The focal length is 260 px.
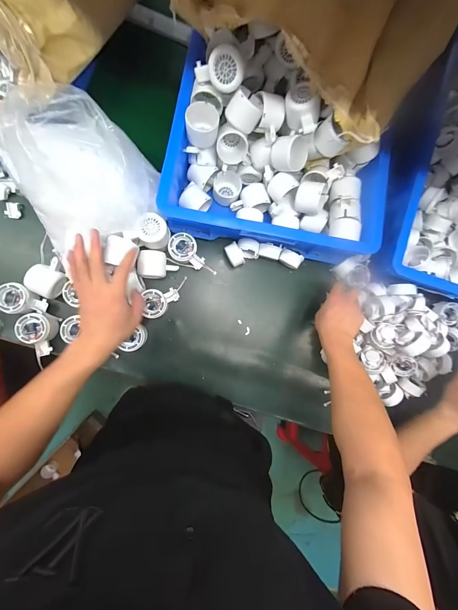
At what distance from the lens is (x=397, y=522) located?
276mm

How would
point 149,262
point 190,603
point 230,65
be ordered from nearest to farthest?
point 190,603, point 230,65, point 149,262

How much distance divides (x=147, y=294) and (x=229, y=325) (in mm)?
193

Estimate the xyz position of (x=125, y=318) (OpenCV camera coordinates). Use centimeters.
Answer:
(-15.3, 2.0, 38.3)

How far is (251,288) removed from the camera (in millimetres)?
603

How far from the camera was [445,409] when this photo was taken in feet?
1.750

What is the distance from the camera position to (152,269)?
541 millimetres

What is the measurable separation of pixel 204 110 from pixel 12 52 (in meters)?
0.291

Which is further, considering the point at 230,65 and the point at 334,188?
the point at 334,188

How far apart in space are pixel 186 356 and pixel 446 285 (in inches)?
22.36

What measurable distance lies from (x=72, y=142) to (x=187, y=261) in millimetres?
275

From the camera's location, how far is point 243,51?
43.3 centimetres

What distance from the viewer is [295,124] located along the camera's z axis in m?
0.461

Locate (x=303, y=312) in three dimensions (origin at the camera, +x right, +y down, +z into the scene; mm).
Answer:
(182, 19, 636)

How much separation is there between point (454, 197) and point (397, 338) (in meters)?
0.351

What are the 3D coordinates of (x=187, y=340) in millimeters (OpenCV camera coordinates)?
(-93, 79, 581)

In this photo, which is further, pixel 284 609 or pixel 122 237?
pixel 122 237

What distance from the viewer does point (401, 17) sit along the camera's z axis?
36.6 cm

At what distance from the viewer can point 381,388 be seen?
0.595 metres

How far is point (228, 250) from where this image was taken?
0.563 metres

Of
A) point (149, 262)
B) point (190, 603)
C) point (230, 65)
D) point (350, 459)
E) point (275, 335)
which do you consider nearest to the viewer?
point (190, 603)

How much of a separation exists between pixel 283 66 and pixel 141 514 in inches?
26.31

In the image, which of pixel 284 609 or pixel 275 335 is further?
pixel 275 335
